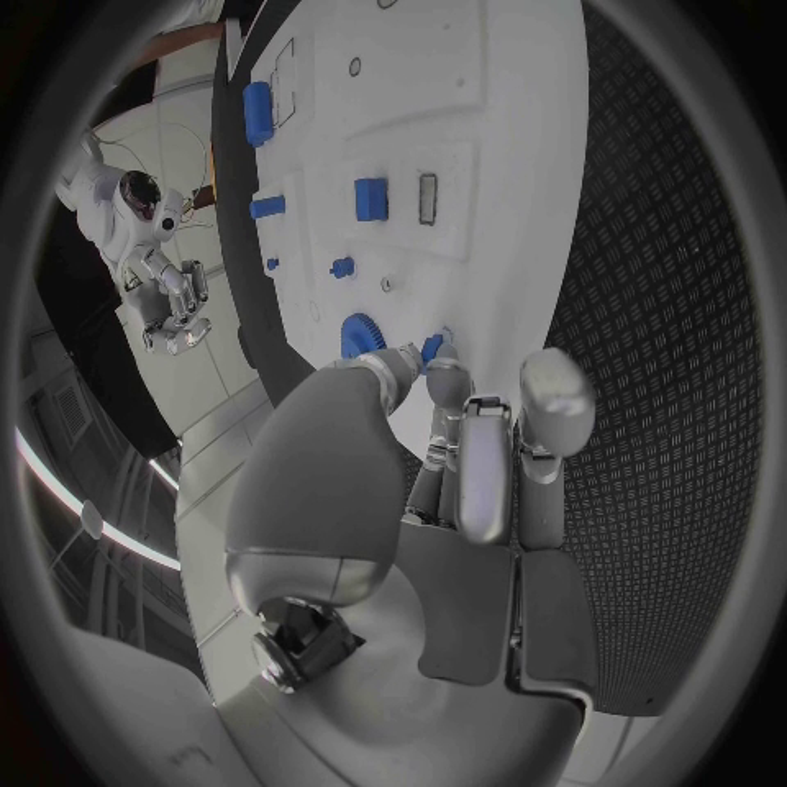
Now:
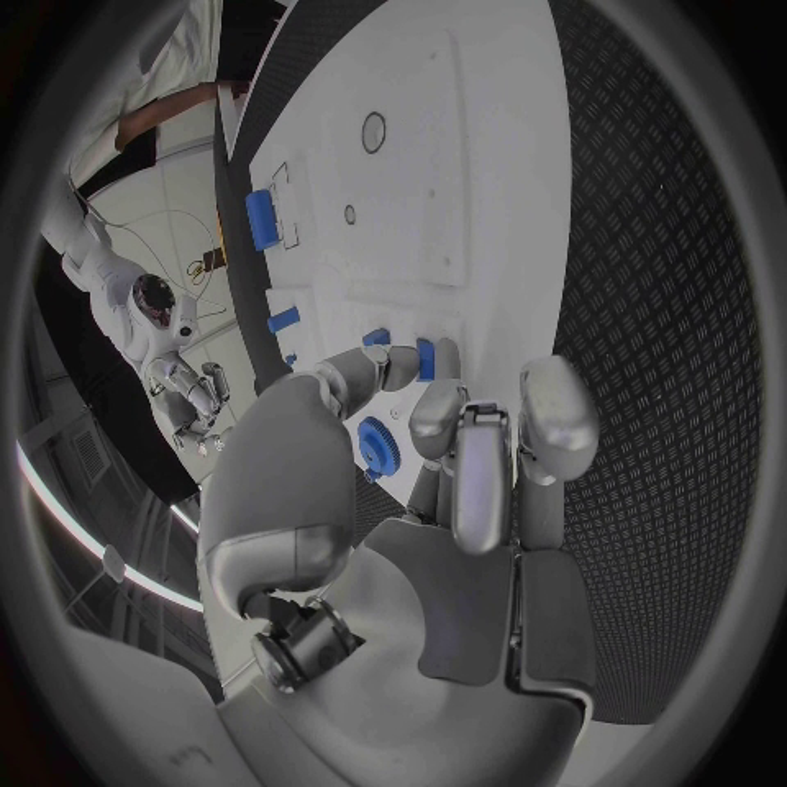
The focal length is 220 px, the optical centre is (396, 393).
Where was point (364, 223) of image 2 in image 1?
[370, 70]
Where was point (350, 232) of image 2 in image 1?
[352, 85]
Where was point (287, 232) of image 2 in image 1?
[284, 106]
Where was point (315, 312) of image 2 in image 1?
[304, 196]
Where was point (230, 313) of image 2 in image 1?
[217, 258]
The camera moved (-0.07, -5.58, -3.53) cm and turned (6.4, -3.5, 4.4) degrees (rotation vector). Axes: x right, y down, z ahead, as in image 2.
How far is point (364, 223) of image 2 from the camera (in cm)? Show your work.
Same point in image 1: (370, 70)
Lens distortion: too large to triangulate
Depth: about 13.3 cm
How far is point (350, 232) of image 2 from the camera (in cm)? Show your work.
Same point in image 1: (352, 85)
Lens distortion: too large to triangulate
Depth: about 14.6 cm
